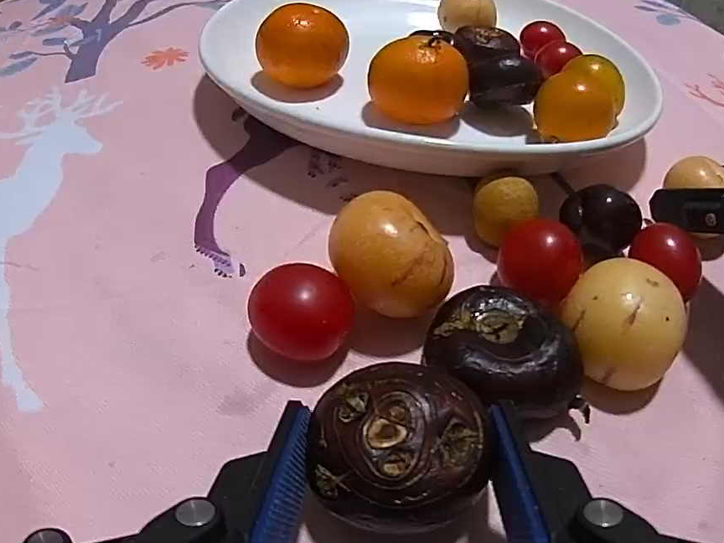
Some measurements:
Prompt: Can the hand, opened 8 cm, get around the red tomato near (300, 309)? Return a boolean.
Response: true

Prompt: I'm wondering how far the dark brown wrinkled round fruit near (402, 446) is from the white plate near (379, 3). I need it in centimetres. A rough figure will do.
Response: 33 cm

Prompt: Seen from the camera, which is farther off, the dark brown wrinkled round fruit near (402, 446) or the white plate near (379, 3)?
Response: the white plate

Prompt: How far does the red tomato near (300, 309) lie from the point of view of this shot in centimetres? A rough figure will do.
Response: 14 cm

